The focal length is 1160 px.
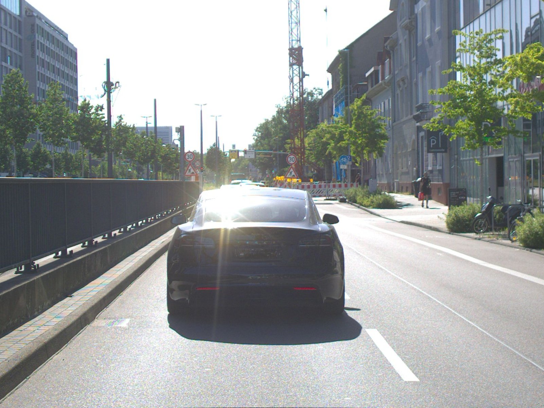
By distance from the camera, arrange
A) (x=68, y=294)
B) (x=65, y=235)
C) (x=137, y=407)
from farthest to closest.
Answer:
(x=65, y=235)
(x=68, y=294)
(x=137, y=407)

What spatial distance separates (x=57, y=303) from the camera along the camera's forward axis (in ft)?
40.5

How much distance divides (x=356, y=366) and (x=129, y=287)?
6100 mm

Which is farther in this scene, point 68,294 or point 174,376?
point 68,294

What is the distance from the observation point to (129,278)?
16303 mm

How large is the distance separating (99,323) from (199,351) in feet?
6.54

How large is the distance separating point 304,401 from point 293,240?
3783mm

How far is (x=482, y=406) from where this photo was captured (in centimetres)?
801

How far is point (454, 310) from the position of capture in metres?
14.0

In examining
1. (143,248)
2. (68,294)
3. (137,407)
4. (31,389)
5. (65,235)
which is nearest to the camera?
(137,407)

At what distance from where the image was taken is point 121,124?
77.1m

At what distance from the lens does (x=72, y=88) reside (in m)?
56.9

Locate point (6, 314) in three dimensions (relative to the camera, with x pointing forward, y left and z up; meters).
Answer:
(9.91, 2.26, -0.94)

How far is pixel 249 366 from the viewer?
9741 mm

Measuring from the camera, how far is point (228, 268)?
11.7 metres

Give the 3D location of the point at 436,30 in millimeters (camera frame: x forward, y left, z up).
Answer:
(70243, -9915, 10400)

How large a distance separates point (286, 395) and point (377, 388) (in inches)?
28.6

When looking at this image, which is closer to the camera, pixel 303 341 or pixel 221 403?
pixel 221 403

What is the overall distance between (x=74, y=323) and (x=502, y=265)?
1243 cm

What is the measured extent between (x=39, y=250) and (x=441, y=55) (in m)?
58.7

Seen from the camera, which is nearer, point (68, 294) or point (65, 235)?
point (68, 294)

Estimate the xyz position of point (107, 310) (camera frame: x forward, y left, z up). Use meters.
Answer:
(12.98, 1.84, -1.18)

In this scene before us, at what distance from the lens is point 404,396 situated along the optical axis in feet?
27.6
